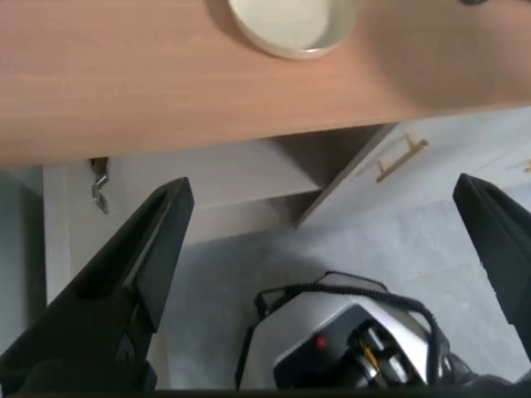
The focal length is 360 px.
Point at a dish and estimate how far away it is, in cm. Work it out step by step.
Position in the image: (291, 22)
Edges: (240, 29), (350, 29)
Apparent span = 350 - 240 = 110 px
Actual span ~ 11.7 cm
Depth = focal length * actual span / apparent span = 360 * 11.7 / 110 = 38.3 cm
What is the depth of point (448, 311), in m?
1.265
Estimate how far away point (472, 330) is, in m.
1.280
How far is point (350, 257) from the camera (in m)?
1.201
